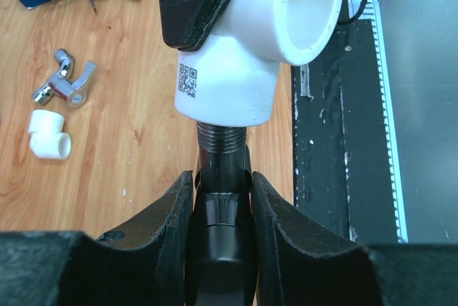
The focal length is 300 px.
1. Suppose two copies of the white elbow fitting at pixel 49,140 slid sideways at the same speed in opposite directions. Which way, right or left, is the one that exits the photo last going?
Right.
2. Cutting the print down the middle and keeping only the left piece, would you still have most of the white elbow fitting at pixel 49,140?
Yes.
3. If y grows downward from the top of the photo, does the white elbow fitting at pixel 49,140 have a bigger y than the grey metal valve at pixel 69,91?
Yes.
